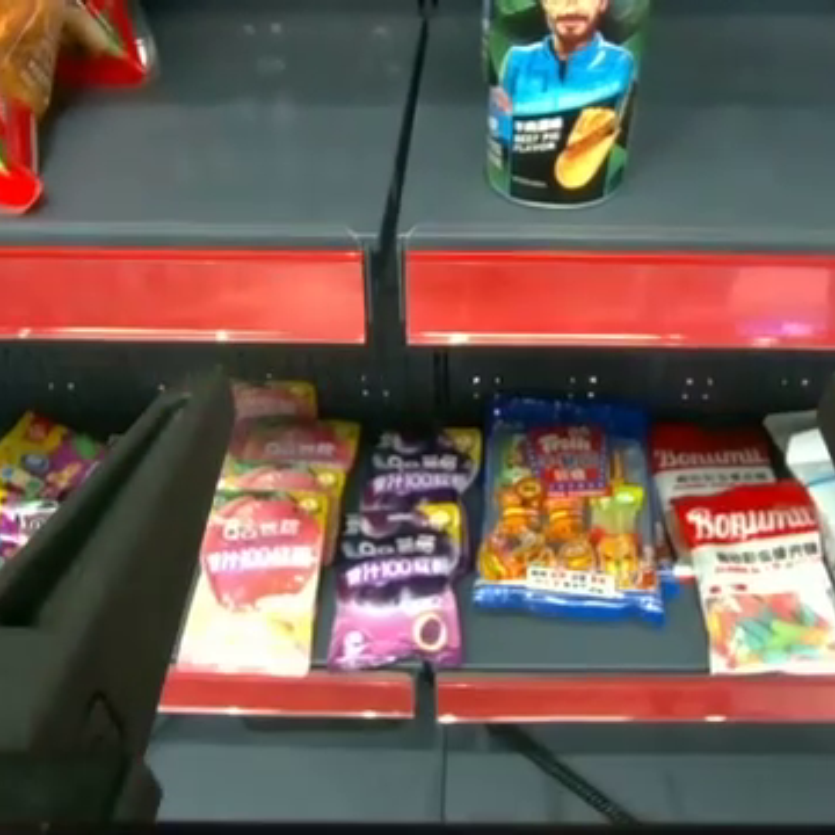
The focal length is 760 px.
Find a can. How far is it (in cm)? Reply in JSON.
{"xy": [564, 45], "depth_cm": 29.1}
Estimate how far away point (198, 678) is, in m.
0.602
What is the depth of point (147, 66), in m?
0.443
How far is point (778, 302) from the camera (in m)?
0.321
